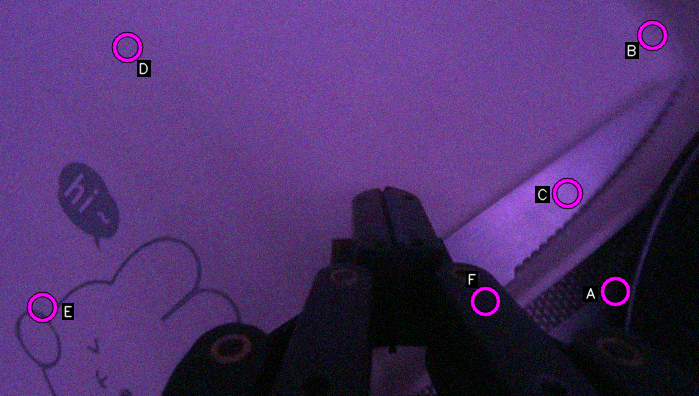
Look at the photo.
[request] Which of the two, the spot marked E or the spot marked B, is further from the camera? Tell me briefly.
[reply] The spot marked E is further away.
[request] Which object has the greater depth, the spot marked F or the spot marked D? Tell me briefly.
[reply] Looks like the spot marked D.
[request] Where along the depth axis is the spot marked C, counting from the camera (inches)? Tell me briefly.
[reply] It's 4.2 inches away.
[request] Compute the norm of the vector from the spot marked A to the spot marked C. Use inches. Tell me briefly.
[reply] That's roughly 1.2 inches.
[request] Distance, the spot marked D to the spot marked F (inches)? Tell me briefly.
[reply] Looks like 5.7 inches.
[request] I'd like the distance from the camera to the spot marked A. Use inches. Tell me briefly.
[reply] Approximately 4.1 inches.
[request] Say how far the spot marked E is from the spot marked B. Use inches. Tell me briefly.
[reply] ~8.6 inches
